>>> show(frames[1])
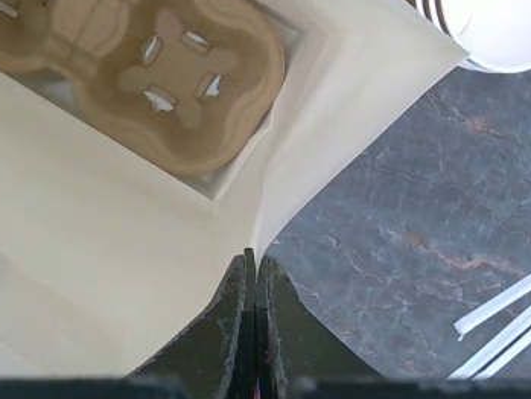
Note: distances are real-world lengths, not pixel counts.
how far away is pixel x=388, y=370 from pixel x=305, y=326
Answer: Approximately 41.6 centimetres.
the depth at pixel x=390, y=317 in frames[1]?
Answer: Depth: 47.4 centimetres.
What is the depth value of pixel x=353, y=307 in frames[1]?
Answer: 46.4 centimetres or so.
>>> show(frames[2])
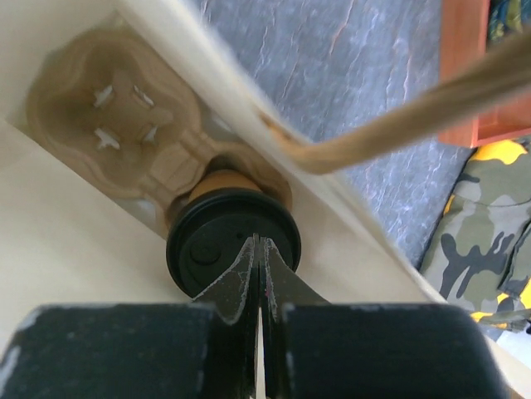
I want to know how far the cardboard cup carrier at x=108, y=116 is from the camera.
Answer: Maybe 26.0 centimetres.
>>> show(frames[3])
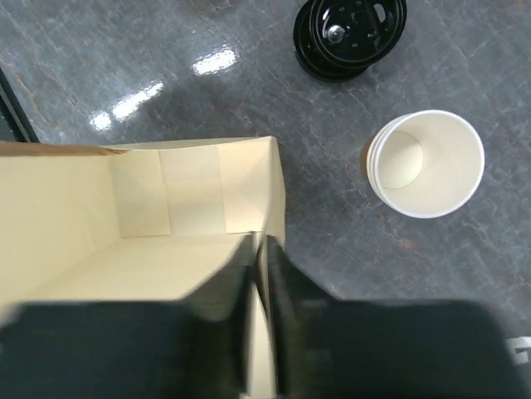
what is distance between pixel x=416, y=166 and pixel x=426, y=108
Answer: Around 7.5 centimetres, point to point.
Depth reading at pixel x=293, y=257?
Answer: Depth: 40.7 centimetres.
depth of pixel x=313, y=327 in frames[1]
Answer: That's 9.8 centimetres.
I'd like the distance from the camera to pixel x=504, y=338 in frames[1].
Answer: That's 50.9 centimetres.
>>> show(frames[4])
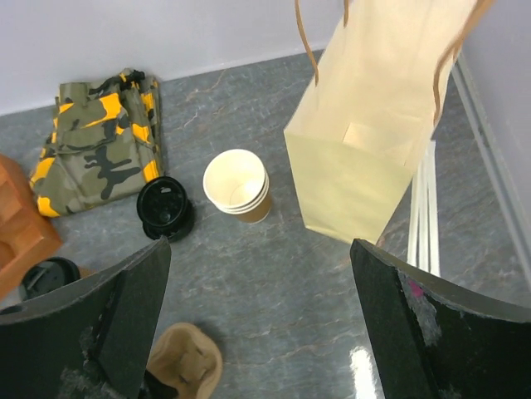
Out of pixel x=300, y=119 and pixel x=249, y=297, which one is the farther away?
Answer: I think pixel x=249, y=297.
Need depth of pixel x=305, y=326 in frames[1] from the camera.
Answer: Around 9.9 centimetres.
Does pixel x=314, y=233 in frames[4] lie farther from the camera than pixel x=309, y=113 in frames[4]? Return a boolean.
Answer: True
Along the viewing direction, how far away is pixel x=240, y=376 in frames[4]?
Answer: It's 46.4 centimetres away.
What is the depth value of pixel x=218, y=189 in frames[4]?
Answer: About 45.0 centimetres.
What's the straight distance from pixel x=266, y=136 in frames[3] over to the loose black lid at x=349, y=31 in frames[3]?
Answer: That's roughly 14.0 centimetres.
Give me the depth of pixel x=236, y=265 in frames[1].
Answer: Approximately 13.6 centimetres.
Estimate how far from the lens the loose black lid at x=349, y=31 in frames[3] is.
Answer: Roughly 32.9 centimetres.
